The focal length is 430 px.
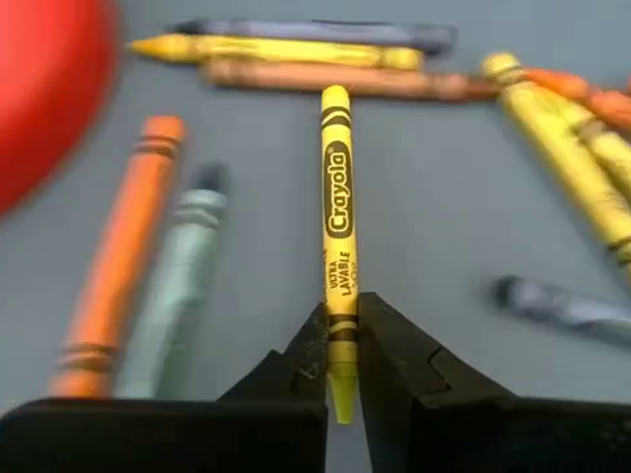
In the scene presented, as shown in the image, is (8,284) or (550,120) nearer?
(8,284)

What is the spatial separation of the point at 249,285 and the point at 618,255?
0.099 metres

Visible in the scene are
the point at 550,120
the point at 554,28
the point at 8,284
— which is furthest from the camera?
the point at 554,28

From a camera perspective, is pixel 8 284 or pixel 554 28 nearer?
pixel 8 284

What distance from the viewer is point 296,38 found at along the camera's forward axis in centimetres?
13.8

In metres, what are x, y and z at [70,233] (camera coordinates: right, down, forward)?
(-0.068, -0.001, 0.113)

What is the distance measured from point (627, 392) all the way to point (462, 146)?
0.077m

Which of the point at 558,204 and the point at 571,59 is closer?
the point at 558,204

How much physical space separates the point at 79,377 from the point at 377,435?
0.226 ft

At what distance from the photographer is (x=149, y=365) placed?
0.320 ft

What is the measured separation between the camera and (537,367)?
0.110 meters

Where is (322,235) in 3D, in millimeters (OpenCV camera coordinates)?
(2, 0, 119)

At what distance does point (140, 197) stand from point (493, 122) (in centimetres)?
10.8

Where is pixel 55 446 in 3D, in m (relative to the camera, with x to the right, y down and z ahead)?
(-0.022, 0.018, 0.034)

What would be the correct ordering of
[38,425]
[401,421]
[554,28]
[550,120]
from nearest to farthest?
[38,425] < [401,421] < [550,120] < [554,28]

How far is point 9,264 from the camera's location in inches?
4.29

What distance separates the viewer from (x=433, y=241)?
0.120m

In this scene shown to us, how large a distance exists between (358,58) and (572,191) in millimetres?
74

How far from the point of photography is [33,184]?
0.378 ft

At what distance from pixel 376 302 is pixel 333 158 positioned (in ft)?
0.135

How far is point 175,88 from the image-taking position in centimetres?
13.3

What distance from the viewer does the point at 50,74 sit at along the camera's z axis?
10.9cm

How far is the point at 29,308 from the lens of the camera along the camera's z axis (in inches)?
4.15
